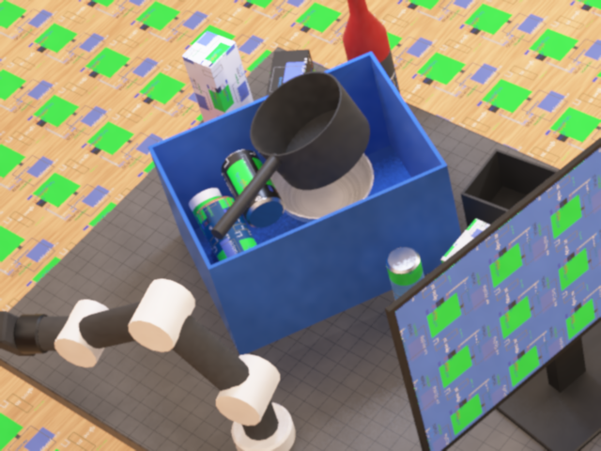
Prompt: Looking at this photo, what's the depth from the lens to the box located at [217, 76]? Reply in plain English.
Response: 3.17m or so.

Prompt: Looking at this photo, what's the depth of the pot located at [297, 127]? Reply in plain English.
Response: 3.07m or so.

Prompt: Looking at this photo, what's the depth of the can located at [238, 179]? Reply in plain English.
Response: 2.98m or so.

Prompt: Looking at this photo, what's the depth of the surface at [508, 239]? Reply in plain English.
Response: 2.48m or so.

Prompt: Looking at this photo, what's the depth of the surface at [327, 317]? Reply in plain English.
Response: 3.00m or so.

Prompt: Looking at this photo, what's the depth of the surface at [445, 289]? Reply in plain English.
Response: 2.44m or so.

